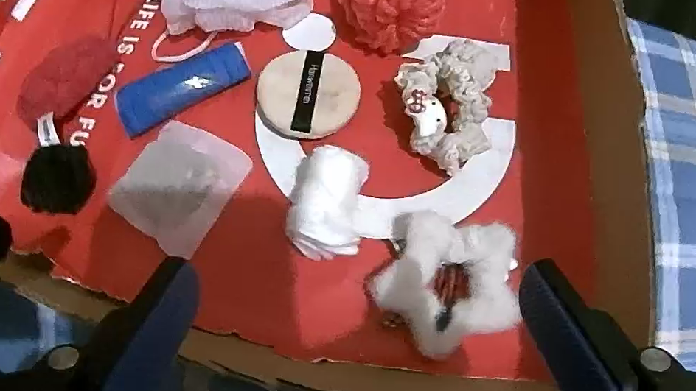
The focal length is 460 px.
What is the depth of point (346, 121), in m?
0.223
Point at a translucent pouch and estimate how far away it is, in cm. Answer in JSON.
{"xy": [179, 186], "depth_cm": 20.3}
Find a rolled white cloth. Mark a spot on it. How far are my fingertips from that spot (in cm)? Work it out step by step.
Where the fingertips would meet: at (359, 266), depth ≈ 12.9 cm
Rolled white cloth: at (325, 208), depth ≈ 18.7 cm
Ahead = object depth − fingertip depth = 18.7 − 12.9 = 5.8 cm
Right of the fingertips ≈ -1.4 cm
Down from the fingertips ≈ -0.9 cm
Total distance = √(ahead² + right² + down²) = √(5.8² + (-1.4)² + (-0.9)²) = 6.0 cm
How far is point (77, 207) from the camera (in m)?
0.198
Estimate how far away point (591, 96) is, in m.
0.196
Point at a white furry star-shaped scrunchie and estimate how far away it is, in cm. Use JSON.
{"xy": [448, 284], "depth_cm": 18.4}
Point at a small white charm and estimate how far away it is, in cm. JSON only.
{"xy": [430, 115], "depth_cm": 20.4}
